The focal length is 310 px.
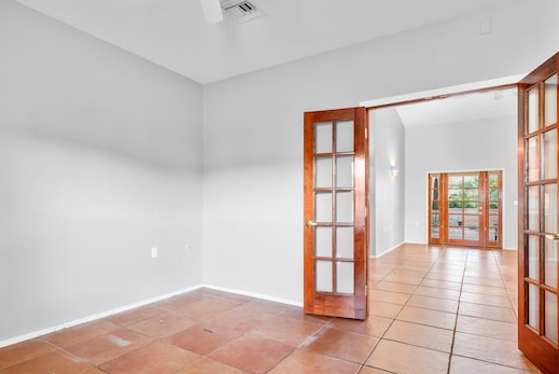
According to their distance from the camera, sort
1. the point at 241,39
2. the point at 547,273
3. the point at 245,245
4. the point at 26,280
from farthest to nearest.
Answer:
the point at 245,245 → the point at 241,39 → the point at 26,280 → the point at 547,273

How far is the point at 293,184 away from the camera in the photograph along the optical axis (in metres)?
3.74

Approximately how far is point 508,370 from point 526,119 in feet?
6.24

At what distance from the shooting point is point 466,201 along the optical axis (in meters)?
8.40

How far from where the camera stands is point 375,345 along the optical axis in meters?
2.61

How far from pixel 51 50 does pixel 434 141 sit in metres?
8.59

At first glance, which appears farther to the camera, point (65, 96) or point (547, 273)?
point (65, 96)

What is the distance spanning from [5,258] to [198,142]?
2.51 m

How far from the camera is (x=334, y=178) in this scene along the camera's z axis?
341 centimetres

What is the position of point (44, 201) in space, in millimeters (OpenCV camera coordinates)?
(-2128, 131, 2850)

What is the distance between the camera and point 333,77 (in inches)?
139

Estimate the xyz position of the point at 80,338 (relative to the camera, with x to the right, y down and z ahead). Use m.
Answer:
(-1.77, 1.35, 2.73)

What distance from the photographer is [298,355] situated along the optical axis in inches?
96.0

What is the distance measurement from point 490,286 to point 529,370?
2.48 metres

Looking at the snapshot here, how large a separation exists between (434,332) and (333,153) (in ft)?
6.52

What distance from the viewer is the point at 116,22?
3037mm

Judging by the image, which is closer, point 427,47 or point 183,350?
point 183,350

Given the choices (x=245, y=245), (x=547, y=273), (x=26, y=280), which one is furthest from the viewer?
(x=245, y=245)

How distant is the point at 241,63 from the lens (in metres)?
3.87

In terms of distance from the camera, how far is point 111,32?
3.23 meters

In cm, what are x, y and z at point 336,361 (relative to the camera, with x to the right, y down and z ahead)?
(44, 133, 234)

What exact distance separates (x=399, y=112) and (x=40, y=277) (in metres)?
7.70
